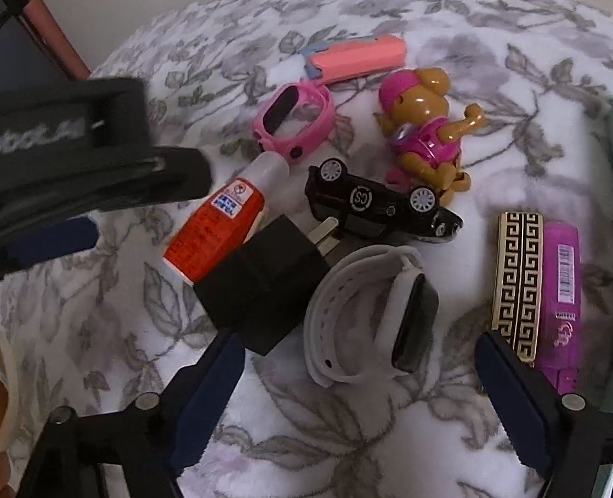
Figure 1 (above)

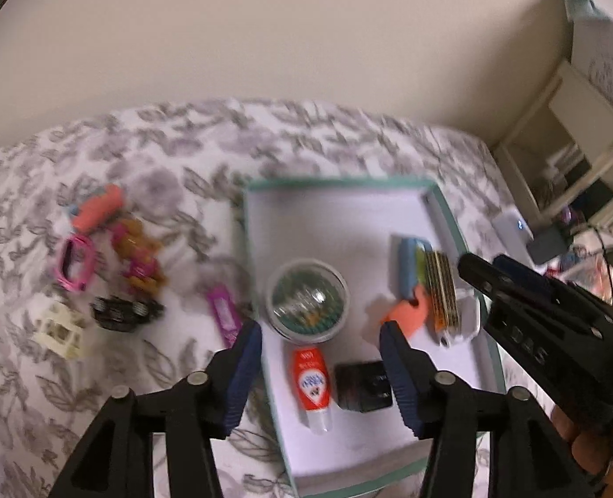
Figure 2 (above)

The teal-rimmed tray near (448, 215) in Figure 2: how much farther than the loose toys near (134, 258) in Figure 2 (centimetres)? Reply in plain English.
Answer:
I'd say 8.2 centimetres.
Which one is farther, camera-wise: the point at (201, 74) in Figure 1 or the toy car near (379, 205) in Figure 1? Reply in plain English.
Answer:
That's the point at (201, 74) in Figure 1.
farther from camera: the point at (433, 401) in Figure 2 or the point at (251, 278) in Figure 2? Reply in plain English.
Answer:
The farther one is the point at (251, 278) in Figure 2.
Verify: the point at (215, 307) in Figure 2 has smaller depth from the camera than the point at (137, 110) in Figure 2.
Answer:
Yes
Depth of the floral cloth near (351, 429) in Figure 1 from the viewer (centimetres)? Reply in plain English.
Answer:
Somewhere near 12.8 centimetres.
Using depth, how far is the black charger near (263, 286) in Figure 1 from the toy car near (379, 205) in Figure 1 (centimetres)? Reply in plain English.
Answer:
The distance is about 5.8 centimetres.
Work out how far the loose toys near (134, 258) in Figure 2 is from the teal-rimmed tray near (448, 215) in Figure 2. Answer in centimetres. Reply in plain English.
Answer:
It's about 34.1 centimetres.
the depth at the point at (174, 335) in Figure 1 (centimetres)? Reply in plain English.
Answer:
Looks like 18.0 centimetres.
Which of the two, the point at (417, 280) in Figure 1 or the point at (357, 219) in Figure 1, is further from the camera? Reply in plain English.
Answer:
The point at (357, 219) in Figure 1.
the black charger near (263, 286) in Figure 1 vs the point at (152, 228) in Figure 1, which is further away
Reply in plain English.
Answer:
My answer is the point at (152, 228) in Figure 1.
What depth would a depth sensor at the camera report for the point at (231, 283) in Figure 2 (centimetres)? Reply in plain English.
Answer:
24.3 centimetres.
